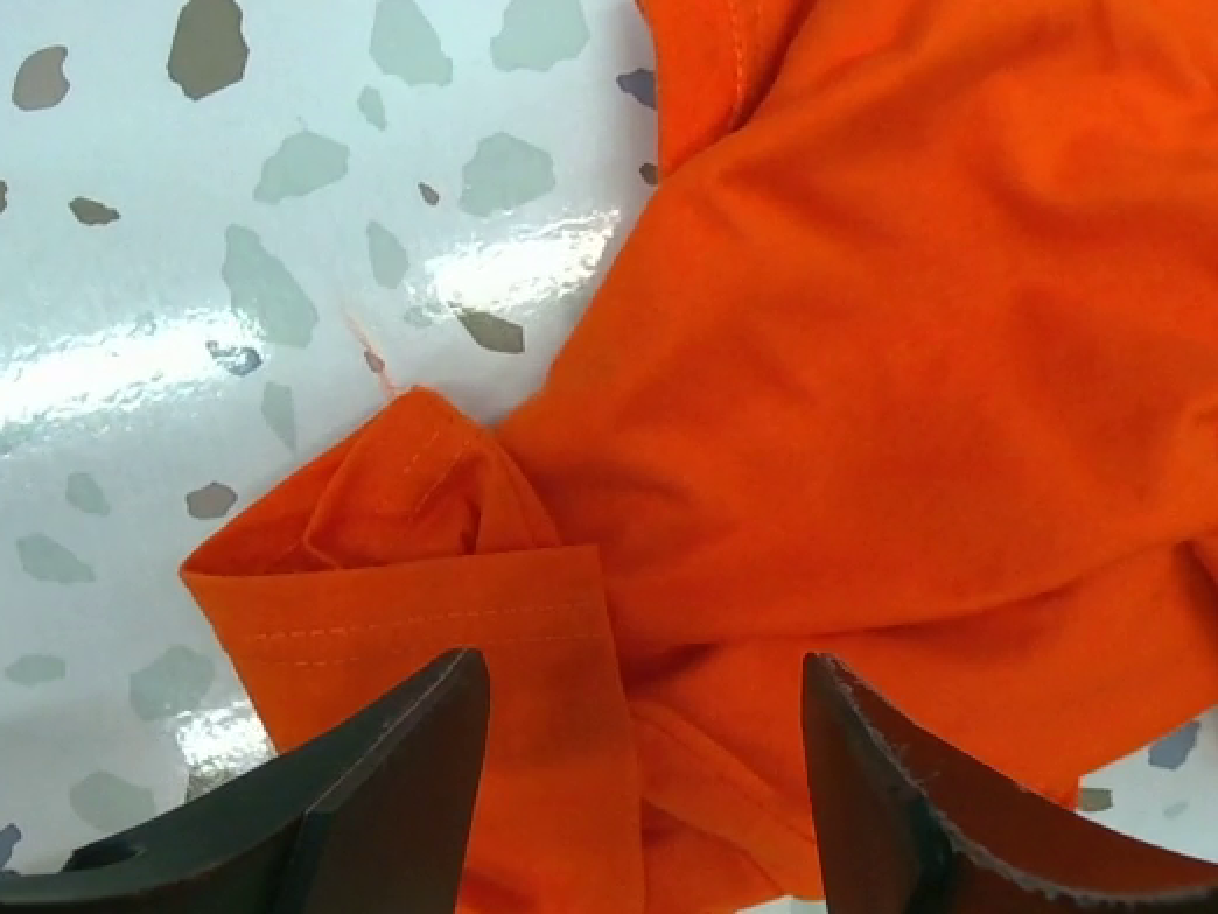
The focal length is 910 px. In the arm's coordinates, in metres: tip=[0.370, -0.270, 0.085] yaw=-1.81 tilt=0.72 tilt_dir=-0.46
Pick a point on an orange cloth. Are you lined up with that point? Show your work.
Orange cloth: pixel (631, 723)
Spot straight below the gripper: (611, 609)
Offset right in the picture ≈ 0.003 m
Offset up in the picture ≈ -0.023 m
Picture right, in the arm's axes = (cos(yaw), sin(yaw)) = (cos(-1.81), sin(-1.81)) = (-0.237, -0.972)
Picture up, in the arm's axes = (-sin(yaw), cos(yaw)) = (0.972, -0.237)
Move = offset right × picture right + offset up × picture up = 0.003 × (-0.237, -0.972) + (-0.023) × (0.972, -0.237) = (-0.023, 0.003) m
Target = tip + move = (0.370, -0.270) + (-0.023, 0.003) = (0.347, -0.267) m
Distance to move = √((-0.023)² + 0.003²) = 0.023 m
Lined up (within 0.02 m)? 0.023 ≥ 0.02, so no
